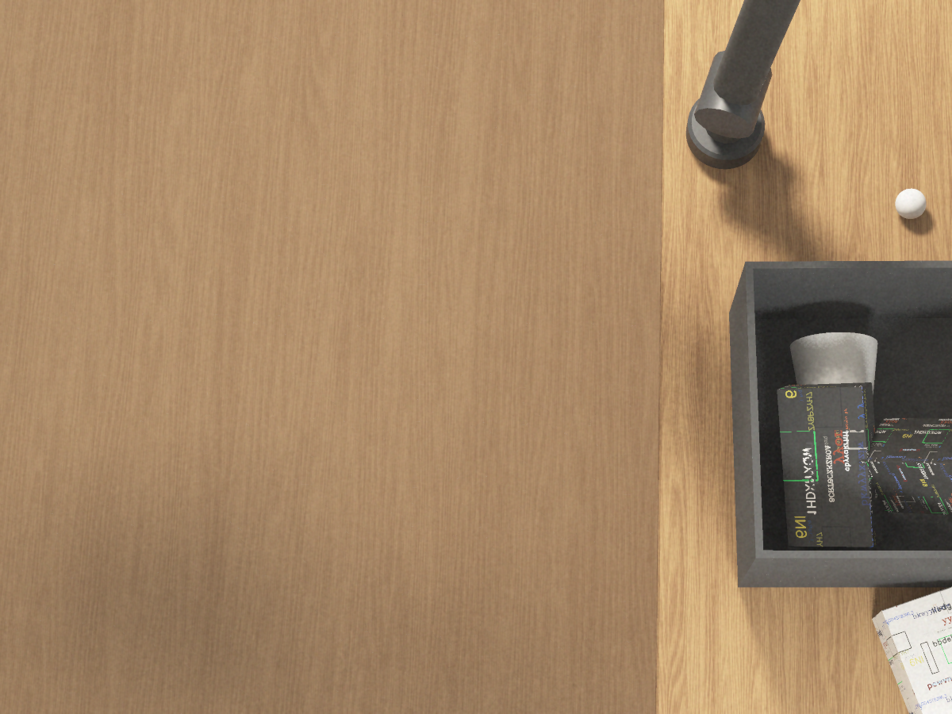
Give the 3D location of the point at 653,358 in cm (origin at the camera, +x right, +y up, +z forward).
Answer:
(27.1, -0.3, 288.5)

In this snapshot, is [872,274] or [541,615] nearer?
[872,274]

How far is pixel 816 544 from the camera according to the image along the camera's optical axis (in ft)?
6.28

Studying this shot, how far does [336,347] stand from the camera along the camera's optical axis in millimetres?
2906

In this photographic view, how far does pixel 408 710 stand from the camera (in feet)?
9.01

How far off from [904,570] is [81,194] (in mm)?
1611

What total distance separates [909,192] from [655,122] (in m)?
0.98

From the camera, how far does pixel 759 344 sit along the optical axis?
2038 millimetres

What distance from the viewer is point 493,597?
278.9 cm

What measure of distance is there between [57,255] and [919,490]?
1.58m

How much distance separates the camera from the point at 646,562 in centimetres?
279.6

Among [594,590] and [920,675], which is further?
[594,590]

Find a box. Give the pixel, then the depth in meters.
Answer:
[828,465], 1.900 meters

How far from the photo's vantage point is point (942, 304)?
1993 mm

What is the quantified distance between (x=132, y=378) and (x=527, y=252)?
639mm

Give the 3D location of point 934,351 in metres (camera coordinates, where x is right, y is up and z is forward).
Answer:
(0.493, 0.006, 2.029)

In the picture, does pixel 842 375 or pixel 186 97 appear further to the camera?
pixel 186 97

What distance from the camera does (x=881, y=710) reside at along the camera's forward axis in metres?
1.93
